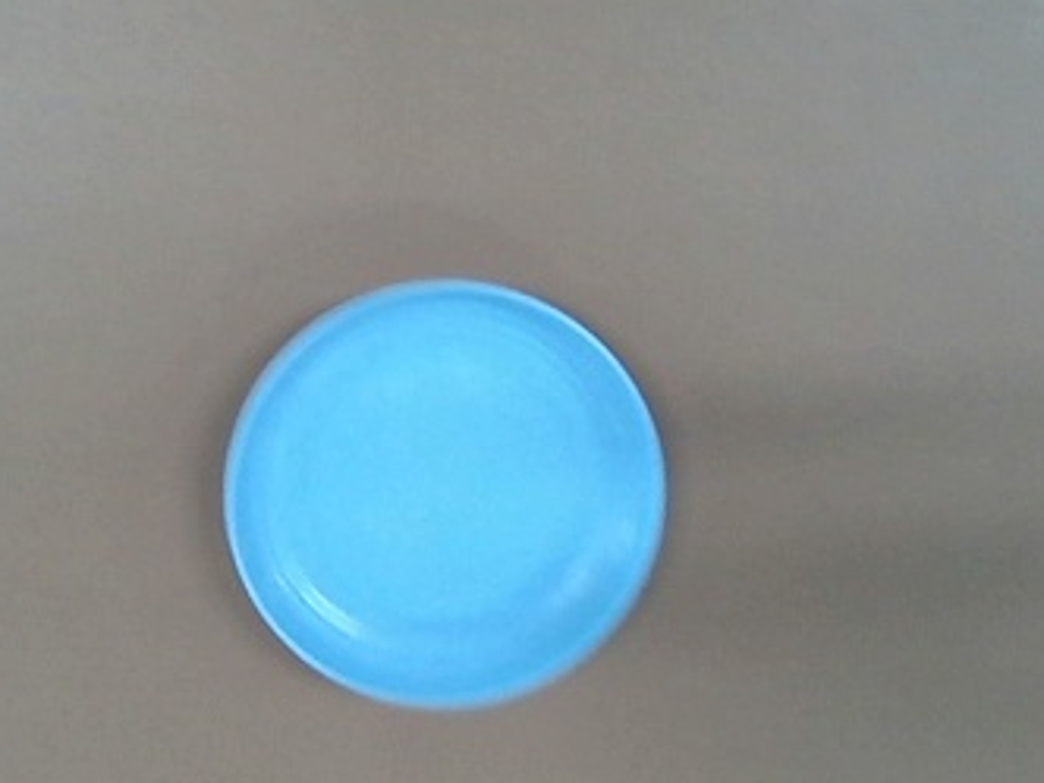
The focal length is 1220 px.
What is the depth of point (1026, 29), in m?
0.537
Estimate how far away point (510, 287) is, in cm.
55.4
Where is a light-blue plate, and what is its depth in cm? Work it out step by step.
Position in the image: (448, 479)
Edges: (249, 591), (640, 396)
Size in pixels = √((640 − 249)² + (591 − 396)²) = 437 px
Real size ≈ 19.9 cm
Depth = focal length × real size ÷ size in pixels = 1220 × 19.9 ÷ 437 = 55.6 cm
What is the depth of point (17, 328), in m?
0.554
